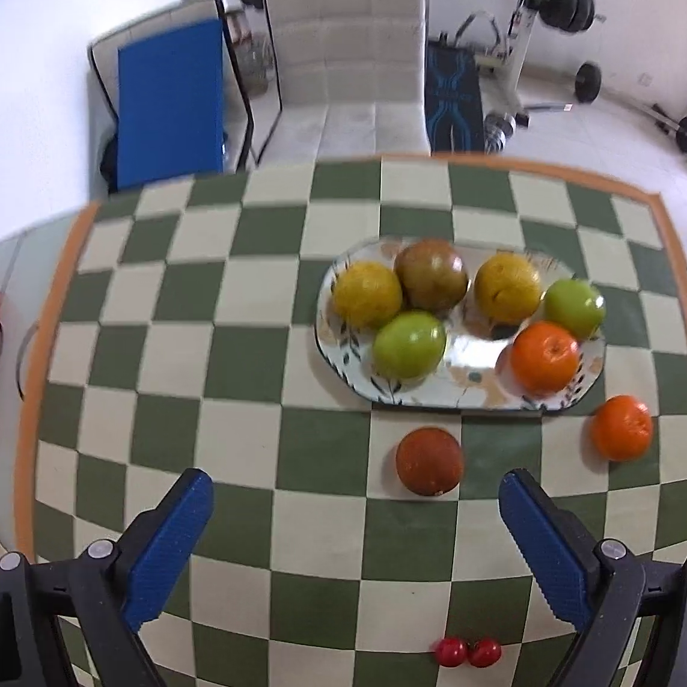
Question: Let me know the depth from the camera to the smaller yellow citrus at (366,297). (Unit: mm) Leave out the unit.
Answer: 288

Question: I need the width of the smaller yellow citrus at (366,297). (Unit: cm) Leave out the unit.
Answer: 5.7

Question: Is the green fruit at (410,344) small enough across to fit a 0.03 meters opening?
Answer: Nope

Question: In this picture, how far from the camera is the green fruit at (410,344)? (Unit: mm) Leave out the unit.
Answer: 277

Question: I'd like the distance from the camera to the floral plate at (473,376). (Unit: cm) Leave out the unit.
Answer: 31.5

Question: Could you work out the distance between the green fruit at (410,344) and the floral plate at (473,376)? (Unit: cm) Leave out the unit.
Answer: 7.8

